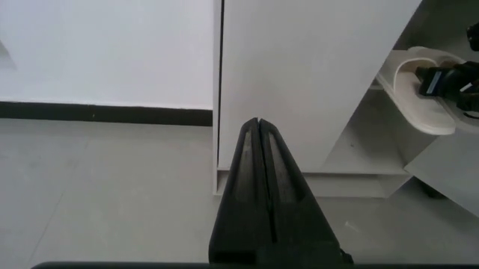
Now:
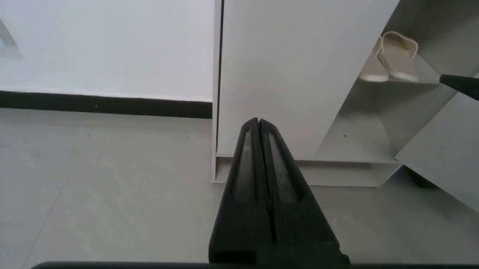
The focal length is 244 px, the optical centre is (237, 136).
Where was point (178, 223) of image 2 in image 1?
[178, 239]
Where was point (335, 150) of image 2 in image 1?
[342, 162]
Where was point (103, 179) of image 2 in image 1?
[101, 192]
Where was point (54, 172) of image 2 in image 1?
[50, 185]
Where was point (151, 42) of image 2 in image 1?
[149, 50]
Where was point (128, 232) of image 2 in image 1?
[126, 249]
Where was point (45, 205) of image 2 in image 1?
[40, 221]
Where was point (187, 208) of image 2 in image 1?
[188, 222]
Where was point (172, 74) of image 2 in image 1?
[171, 82]
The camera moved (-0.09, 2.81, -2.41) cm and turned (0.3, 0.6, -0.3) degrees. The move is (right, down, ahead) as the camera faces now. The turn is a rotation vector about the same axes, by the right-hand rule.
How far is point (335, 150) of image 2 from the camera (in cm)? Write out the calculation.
Same point in image 1: (342, 162)
Lens distortion: small
Corrected for the turn = (342, 162) rotated by (-0.3, -0.6, 0.3) degrees = (339, 164)
Parallax in y = 164 - 150 = 14 px
Pixels from centre = 164 - 136 = 28 px
Depth = (focal length * move down - pixels from centre * move ahead) / parallax = (244 * 2.81 - 28 * (-2.41)) / 14 = (685.64 - (-67.48)) / 14 = 753.12 / 14 = 53.8 cm
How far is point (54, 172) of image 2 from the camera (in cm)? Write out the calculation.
Same point in image 1: (50, 185)
Lens distortion: small
Corrected for the turn = (50, 185) rotated by (-0.3, -0.6, 0.3) degrees = (45, 186)
Parallax in y = 186 - 172 = 14 px
Pixels from centre = 186 - 136 = 50 px
Depth = (focal length * move down - pixels from centre * move ahead) / parallax = (244 * 2.81 - 50 * (-2.41)) / 14 = (685.64 - (-120.5)) / 14 = 806.14 / 14 = 57.6 cm
